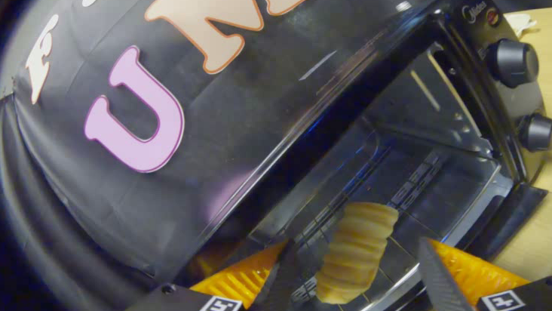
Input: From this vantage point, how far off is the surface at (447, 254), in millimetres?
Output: 94 millimetres
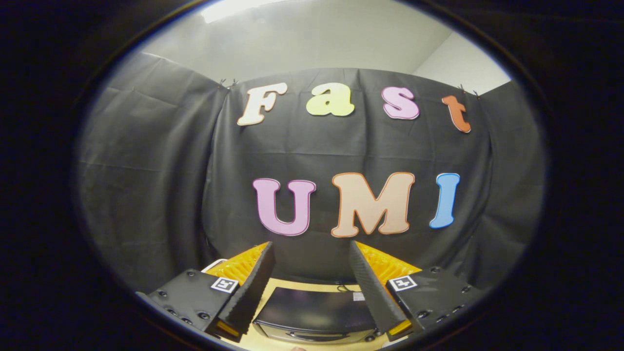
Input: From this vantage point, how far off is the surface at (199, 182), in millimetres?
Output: 713 millimetres
